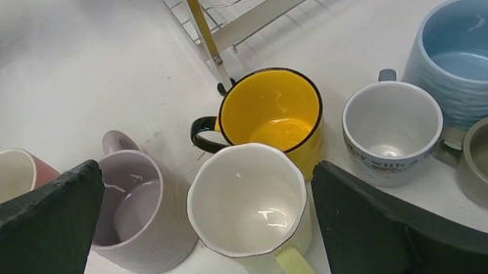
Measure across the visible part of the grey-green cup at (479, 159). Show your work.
True span ~ 6.5 cm
Edges: (479, 121), (479, 203)
Span in pixels = 203 - 121 = 82 px
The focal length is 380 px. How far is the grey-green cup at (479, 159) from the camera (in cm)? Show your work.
Distance = focal length * true span / span in pixels = 380 * 6.5 / 82 = 30.1 cm
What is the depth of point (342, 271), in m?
0.117
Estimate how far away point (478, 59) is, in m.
0.358
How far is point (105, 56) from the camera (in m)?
0.554
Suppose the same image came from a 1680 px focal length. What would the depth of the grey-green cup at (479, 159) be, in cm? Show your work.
Distance = focal length * true span / span in pixels = 1680 * 6.5 / 82 = 133.2 cm
